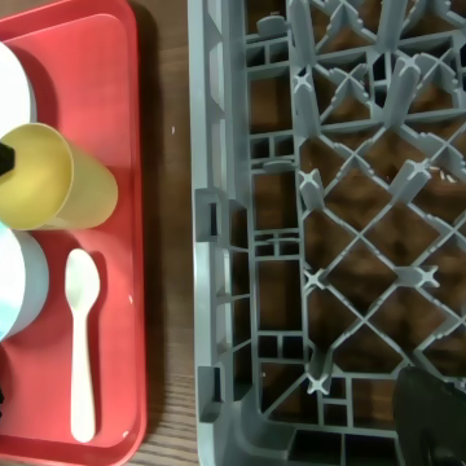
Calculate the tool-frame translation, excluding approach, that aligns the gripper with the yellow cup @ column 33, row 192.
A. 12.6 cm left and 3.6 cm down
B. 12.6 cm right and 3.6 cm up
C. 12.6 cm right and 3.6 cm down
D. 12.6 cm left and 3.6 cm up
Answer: A.
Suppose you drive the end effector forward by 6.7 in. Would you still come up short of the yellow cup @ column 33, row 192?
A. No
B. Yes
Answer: B.
